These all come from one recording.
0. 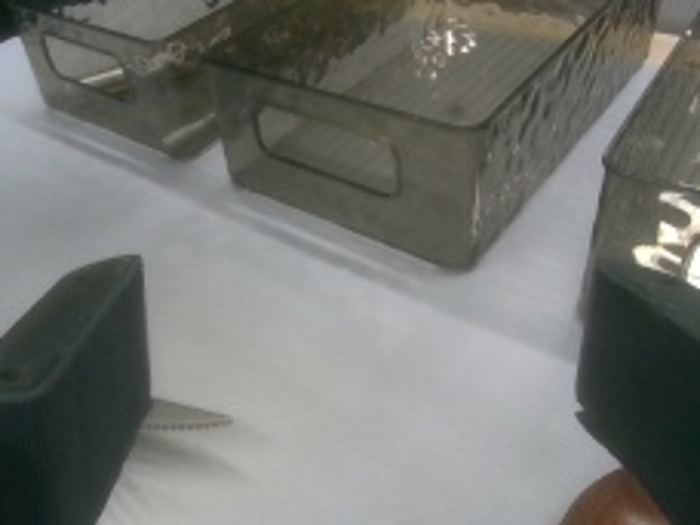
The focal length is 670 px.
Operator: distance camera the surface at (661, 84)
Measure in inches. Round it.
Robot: 11 inches
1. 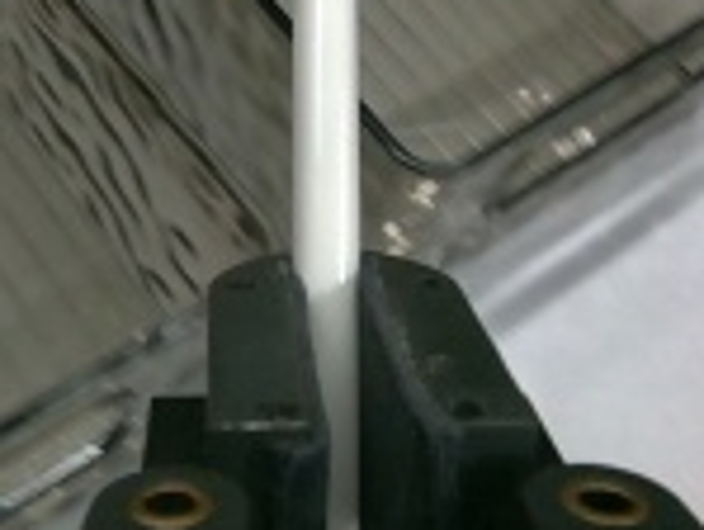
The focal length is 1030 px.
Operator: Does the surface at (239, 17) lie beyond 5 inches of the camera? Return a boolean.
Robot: true
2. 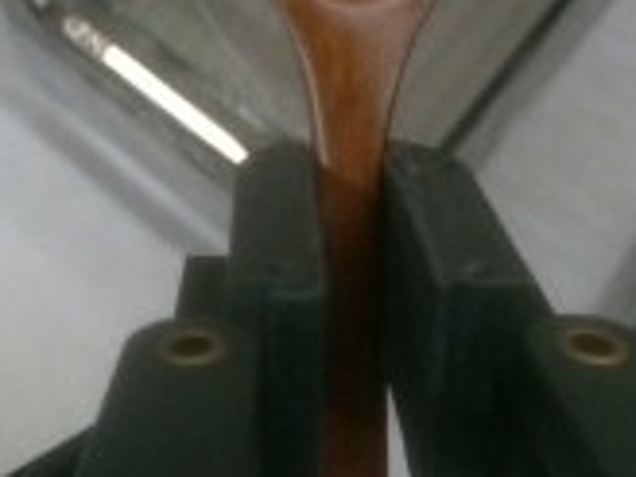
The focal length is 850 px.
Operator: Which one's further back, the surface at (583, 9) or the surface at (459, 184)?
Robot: the surface at (583, 9)
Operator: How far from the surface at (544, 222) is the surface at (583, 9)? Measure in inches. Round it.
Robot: 2 inches
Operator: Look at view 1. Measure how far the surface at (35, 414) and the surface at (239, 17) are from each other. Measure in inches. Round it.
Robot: 4 inches
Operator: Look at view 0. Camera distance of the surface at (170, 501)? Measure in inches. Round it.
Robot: 9 inches
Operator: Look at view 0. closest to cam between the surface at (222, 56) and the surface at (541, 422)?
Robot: the surface at (541, 422)
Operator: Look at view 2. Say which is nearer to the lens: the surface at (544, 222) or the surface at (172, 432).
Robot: the surface at (172, 432)
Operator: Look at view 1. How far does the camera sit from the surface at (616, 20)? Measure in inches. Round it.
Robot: 13 inches
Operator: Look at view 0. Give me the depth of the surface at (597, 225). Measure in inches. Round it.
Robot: 10 inches
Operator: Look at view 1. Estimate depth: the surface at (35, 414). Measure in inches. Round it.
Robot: 6 inches
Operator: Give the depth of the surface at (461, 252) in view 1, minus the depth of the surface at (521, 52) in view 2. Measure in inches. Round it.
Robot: 4 inches
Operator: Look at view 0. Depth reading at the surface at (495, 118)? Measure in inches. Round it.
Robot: 11 inches
